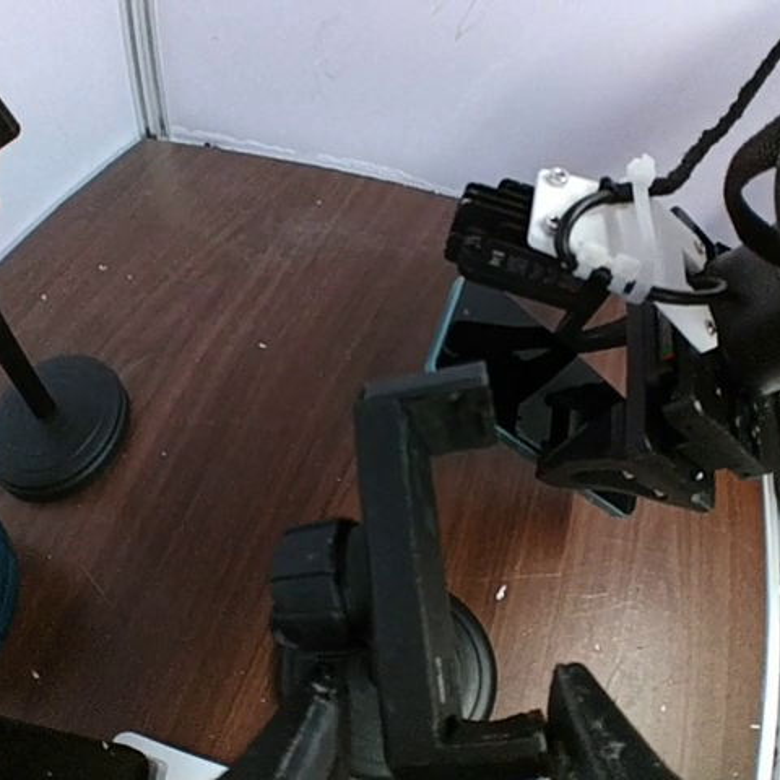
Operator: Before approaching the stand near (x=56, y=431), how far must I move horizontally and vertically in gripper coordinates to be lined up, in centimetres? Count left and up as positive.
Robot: [25.1, -4.7]
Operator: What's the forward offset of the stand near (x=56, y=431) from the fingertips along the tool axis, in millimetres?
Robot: 193
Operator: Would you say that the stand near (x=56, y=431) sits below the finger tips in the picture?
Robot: no
